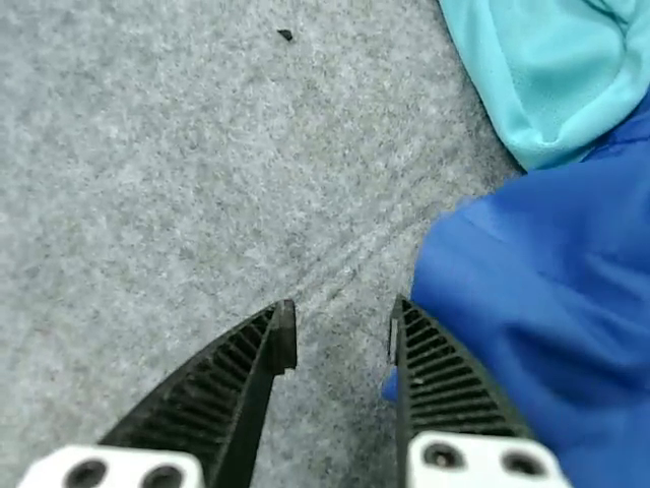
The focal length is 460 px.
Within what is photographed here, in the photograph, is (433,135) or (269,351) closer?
(269,351)

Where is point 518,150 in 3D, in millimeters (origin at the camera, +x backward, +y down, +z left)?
(-151, -28, -67)

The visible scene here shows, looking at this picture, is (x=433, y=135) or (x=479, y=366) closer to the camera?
(x=479, y=366)

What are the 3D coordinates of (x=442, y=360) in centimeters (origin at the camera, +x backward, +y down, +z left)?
(-10.0, 2.6, -2.8)

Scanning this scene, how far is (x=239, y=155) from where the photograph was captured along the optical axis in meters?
0.16

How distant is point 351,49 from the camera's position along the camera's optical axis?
165 mm

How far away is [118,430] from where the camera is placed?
8.2 centimetres

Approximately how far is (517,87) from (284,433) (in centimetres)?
13.2

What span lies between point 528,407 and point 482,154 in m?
0.09

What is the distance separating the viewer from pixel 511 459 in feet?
0.24

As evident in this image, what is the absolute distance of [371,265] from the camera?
5.98 inches

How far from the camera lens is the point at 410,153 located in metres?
0.16

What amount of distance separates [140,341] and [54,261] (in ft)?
0.12

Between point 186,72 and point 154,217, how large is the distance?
0.05 meters

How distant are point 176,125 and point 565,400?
0.14 m

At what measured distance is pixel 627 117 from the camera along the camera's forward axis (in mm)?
144

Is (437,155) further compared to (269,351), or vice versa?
(437,155)

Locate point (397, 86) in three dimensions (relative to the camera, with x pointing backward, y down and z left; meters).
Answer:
(-0.164, -0.053, -0.030)

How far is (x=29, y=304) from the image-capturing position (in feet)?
0.48

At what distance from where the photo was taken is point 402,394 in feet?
0.30

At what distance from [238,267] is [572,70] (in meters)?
0.12
